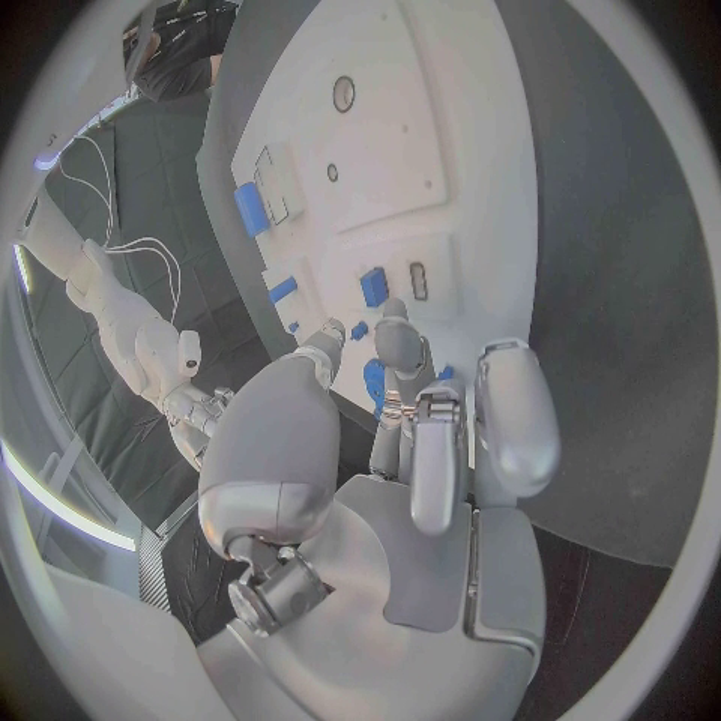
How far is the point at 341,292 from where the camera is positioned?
215 mm

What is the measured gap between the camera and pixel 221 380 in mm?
1022

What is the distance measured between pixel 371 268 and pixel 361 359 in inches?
4.81

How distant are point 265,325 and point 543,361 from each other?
1.997ft

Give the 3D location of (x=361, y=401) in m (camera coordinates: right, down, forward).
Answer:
(-0.003, 0.052, 0.341)

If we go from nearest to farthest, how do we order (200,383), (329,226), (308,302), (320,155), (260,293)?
(320,155), (329,226), (308,302), (260,293), (200,383)

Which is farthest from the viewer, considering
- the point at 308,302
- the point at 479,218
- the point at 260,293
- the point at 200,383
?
the point at 200,383

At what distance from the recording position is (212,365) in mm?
955

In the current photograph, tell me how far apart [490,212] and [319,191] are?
14.2 cm

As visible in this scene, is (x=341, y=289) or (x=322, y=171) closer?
(x=322, y=171)

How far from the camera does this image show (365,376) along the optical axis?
251mm

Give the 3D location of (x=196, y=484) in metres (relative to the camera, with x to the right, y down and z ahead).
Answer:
(-1.024, 0.593, 0.910)

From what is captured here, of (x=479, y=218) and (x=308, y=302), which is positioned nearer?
(x=479, y=218)

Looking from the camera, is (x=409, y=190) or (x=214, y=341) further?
(x=214, y=341)

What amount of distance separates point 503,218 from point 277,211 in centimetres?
21.3

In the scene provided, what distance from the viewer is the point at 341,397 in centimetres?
39.6

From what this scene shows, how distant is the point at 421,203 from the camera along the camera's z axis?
10.6 cm

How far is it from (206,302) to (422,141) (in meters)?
1.135

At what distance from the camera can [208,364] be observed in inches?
36.52

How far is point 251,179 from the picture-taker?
222mm

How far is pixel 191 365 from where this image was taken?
9.38 inches

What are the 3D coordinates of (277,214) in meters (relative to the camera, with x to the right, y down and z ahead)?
(-0.095, -0.133, 0.189)

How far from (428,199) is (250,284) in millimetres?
504
